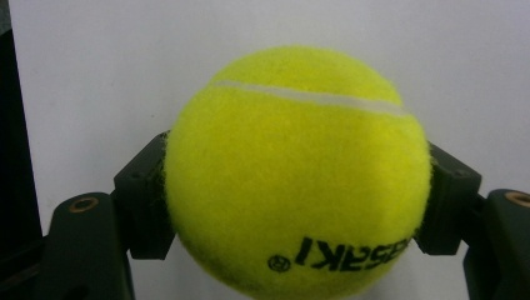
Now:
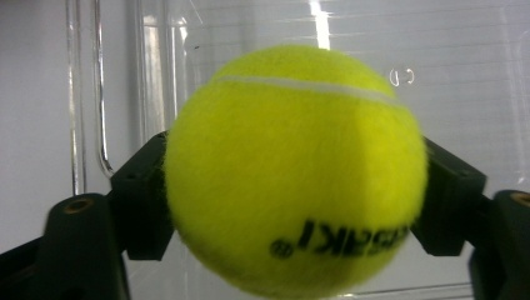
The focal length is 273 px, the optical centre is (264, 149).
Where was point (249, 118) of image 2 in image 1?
moved
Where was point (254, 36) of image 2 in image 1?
out of view
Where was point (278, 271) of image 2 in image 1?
moved
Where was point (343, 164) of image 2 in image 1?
moved
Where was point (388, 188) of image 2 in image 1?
moved
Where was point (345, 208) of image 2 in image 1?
moved
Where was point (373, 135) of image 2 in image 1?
moved
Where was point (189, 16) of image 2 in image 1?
out of view
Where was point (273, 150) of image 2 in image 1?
moved
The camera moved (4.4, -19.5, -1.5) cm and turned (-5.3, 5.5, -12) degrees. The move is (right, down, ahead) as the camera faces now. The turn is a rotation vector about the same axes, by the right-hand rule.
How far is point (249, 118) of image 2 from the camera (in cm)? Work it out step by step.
In image 1: it moved, so can't triangulate
Estimated depth ≈ 5.9 cm
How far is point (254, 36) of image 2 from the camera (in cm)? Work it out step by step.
In image 1: out of view, so can't triangulate
Estimated depth ≈ 15.4 cm
